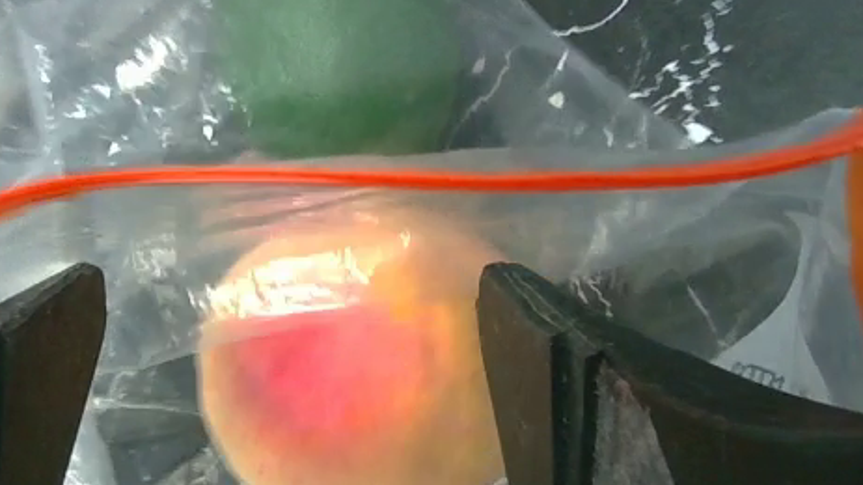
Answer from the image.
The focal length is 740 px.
the green fake fruit distance (gripper tips) (cm) = 7
